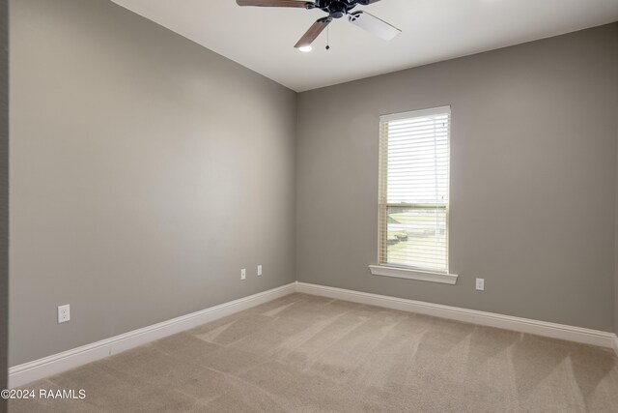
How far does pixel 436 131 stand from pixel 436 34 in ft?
3.28

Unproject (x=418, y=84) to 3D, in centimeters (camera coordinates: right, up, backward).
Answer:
(123, 137, -395)

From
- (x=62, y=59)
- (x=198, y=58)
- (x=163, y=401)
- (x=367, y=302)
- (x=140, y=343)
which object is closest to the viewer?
(x=163, y=401)

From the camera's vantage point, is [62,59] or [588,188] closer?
[62,59]

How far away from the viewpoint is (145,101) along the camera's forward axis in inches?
118

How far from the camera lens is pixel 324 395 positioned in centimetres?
219

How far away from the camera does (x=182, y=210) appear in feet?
10.8

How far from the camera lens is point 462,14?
2.88m

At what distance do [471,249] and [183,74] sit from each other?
10.9ft

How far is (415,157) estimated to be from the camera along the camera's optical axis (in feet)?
13.0

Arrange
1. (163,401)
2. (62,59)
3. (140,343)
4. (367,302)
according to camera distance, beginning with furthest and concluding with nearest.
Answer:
(367,302) > (140,343) > (62,59) > (163,401)

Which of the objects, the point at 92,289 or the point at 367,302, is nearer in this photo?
the point at 92,289

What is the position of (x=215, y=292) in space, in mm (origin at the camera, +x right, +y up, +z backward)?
(-969, -894, -3658)

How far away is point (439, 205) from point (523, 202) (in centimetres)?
78

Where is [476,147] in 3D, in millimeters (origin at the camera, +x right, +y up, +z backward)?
(1721, 605, -3611)

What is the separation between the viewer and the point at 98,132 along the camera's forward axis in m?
2.65

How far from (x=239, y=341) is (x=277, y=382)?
783mm

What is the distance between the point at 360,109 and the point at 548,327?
3.00 meters

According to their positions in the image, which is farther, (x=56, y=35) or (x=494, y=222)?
(x=494, y=222)

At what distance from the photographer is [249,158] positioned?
4105mm

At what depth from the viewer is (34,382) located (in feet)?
7.50

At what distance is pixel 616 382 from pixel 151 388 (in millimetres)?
3100

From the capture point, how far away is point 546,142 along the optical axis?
327 cm
